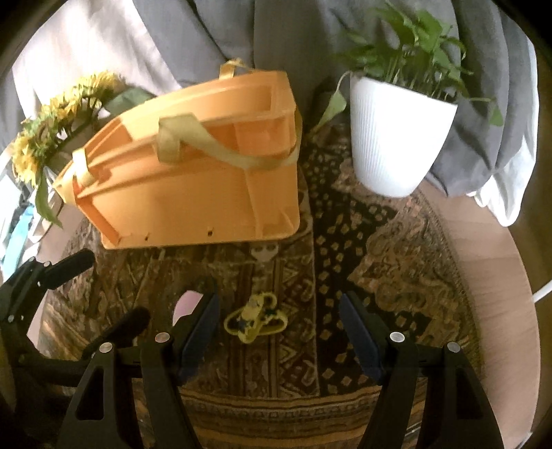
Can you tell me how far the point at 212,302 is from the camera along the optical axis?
0.103 m

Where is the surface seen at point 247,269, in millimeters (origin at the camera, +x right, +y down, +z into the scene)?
(-32, 33, 219)

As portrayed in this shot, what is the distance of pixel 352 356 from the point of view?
0.157 meters

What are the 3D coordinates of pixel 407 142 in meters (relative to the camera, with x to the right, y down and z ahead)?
(0.140, -0.103, 0.185)

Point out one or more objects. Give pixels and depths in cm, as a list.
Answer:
- small pale toy [188,303]: 16.7 cm
- small yellow soft toy [253,317]: 16.1 cm
- green plant [396,137]: 18.6 cm
- rug [379,241]: 22.3 cm

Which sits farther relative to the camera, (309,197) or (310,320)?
(309,197)

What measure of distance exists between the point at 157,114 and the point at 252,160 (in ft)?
0.807

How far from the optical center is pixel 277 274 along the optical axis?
212 millimetres

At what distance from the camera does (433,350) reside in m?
0.062

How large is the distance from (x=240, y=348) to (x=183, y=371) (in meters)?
0.122

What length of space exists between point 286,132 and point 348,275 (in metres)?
0.146

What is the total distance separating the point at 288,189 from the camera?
0.208 meters

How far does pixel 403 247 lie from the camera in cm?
21.5

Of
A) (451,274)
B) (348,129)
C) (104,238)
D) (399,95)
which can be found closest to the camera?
(399,95)

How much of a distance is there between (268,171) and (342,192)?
141mm

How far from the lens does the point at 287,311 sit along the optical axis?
189 mm

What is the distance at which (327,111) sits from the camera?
0.643 ft

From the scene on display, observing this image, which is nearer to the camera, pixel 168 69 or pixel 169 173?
pixel 169 173
